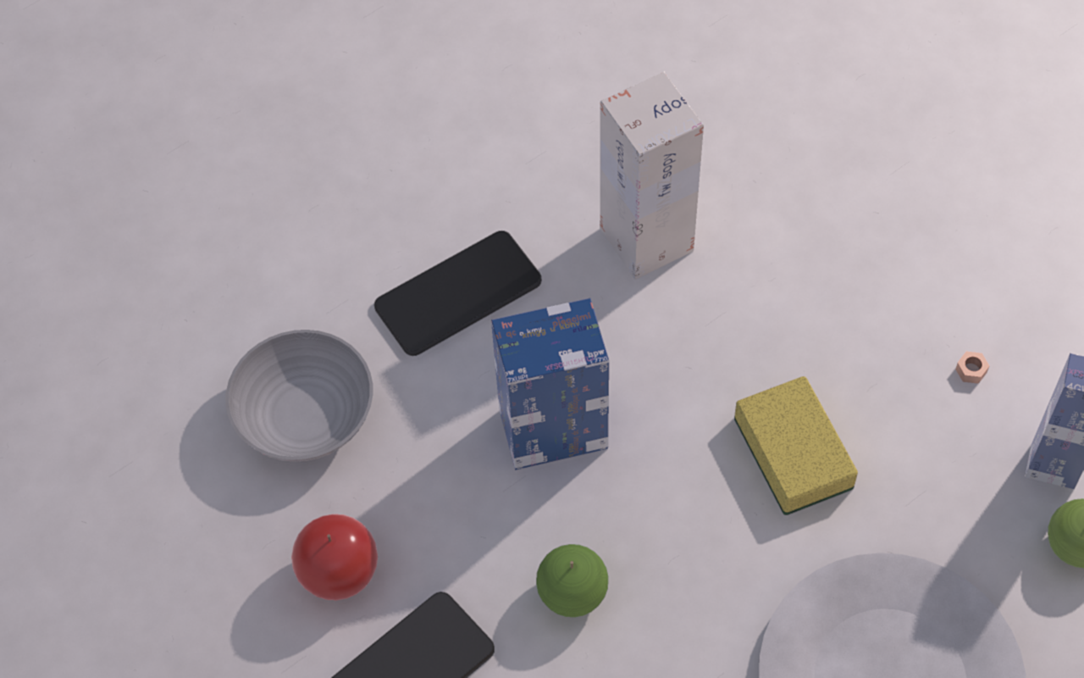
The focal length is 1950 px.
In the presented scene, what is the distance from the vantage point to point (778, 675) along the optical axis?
5.506 ft

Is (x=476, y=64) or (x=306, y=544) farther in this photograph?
(x=476, y=64)

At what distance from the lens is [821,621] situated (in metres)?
1.71

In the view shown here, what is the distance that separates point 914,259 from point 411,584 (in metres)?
0.58

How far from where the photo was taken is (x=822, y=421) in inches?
69.94

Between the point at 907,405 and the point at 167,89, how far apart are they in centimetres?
82.3

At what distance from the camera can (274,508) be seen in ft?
5.85

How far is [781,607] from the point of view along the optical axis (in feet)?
5.60

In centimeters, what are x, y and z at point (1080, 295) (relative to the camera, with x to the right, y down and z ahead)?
(51.7, -4.2, 187.6)

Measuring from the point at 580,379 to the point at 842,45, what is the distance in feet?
1.86

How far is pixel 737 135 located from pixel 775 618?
529 mm

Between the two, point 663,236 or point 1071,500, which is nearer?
point 1071,500

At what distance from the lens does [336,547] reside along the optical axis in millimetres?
1687

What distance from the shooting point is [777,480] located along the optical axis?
1.75m

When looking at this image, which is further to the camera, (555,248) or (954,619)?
(555,248)

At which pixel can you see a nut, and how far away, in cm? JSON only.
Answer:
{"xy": [974, 360], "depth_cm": 183.5}

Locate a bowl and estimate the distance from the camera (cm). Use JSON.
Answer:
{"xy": [299, 395], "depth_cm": 183.6}

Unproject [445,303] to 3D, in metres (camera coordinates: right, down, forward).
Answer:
(-0.093, -0.034, 1.878)

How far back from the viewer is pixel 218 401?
184.0 centimetres
